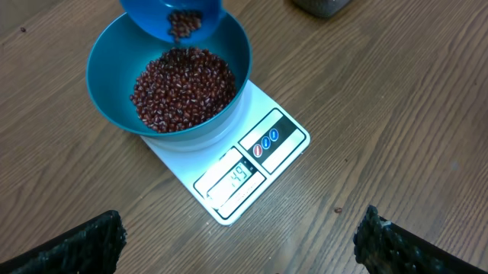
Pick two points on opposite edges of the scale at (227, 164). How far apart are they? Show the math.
Real span ≈ 15.1 cm
Edge pixels: (183, 184), (272, 100)
Span in pixels = √((272 − 183)² + (184 − 100)²) = 122 px
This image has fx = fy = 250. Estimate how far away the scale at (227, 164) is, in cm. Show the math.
Depth = focal length × real span ÷ span in pixels = 250 × 15.1 ÷ 122 = 30.9 cm
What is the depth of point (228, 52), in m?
0.299
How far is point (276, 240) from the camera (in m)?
0.280
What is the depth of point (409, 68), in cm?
35.6
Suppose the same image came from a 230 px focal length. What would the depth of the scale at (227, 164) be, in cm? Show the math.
Depth = focal length × real span ÷ span in pixels = 230 × 15.1 ÷ 122 = 28.5 cm
